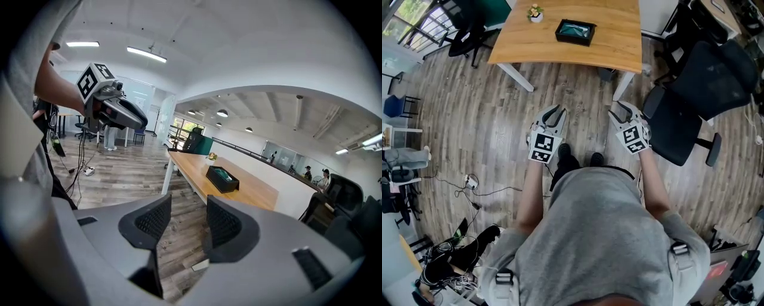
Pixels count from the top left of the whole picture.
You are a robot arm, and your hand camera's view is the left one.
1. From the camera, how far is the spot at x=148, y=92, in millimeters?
About 3110 millimeters
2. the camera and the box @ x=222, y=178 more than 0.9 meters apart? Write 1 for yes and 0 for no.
0
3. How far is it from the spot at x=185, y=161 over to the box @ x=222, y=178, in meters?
About 0.42 meters
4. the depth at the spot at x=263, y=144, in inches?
About 214 inches
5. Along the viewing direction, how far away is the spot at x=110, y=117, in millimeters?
About 147 millimeters
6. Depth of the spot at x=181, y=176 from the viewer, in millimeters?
About 2037 millimeters
